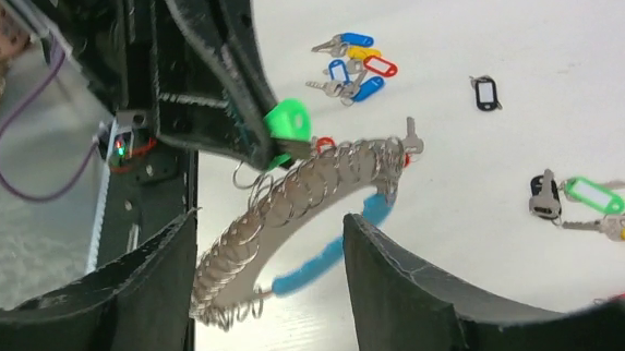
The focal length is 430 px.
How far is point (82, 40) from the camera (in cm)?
30.7
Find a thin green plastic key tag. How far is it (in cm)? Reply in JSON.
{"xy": [583, 189], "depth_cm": 39.6}
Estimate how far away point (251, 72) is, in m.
0.196
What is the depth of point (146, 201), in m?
0.535
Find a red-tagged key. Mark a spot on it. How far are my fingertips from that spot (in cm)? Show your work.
Where the fingertips would meet: at (270, 221), depth ≈ 14.9 cm
Red-tagged key: at (379, 65), depth ≈ 55.4 cm
Ahead = object depth - fingertip depth = 55.4 - 14.9 = 40.5 cm
Right of the fingertips ≈ 13.6 cm
Down from the fingertips ≈ -15.7 cm
Distance = √(ahead² + right² + down²) = √(40.5² + 13.6² + (-15.7)²) = 45.5 cm
